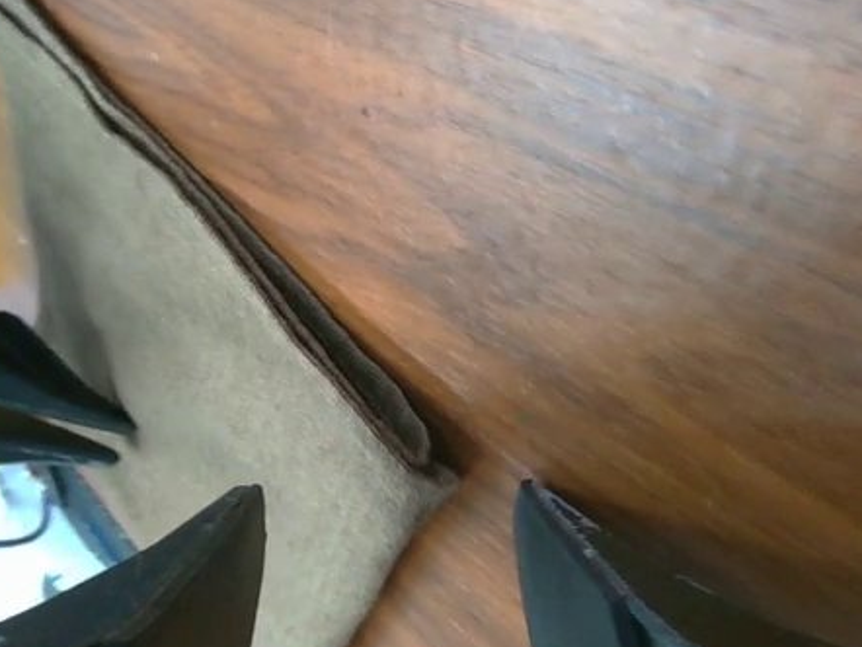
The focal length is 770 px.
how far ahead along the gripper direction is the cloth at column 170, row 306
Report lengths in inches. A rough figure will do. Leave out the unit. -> 4
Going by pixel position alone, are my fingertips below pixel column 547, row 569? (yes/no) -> No.
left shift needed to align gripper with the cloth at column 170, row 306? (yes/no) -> Yes.
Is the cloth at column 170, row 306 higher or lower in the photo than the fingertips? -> Higher.
